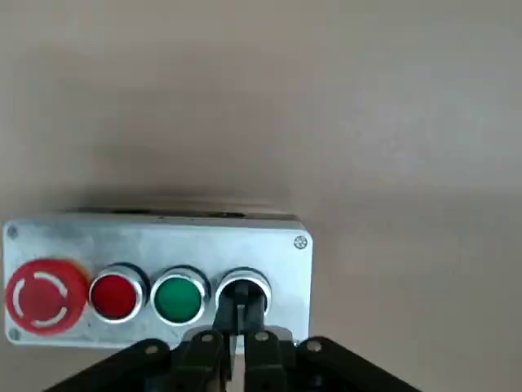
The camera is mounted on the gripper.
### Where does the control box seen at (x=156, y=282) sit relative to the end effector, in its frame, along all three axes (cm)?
left 4.4, up 1.2, forward 0.3

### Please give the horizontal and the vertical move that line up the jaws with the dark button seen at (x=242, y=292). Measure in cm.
left 0.1, up 0.8

